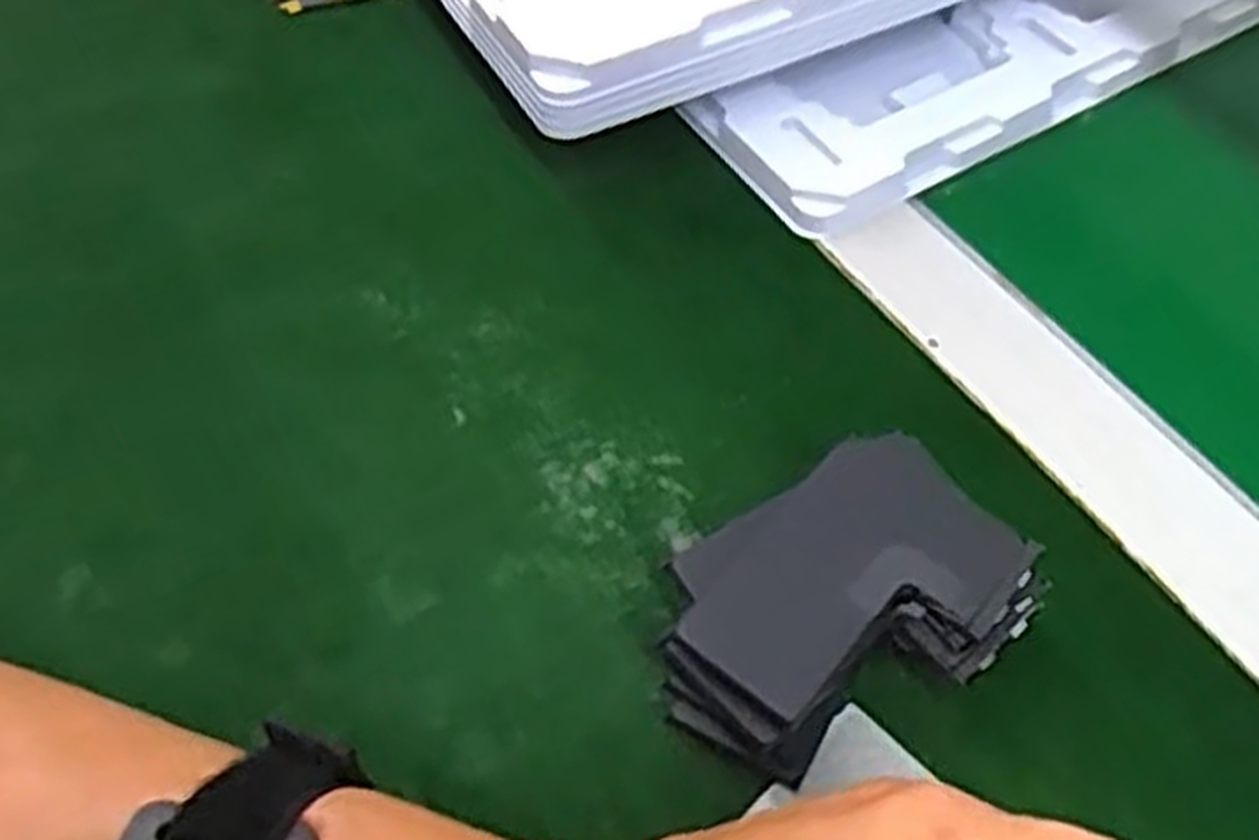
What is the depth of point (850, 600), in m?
0.303
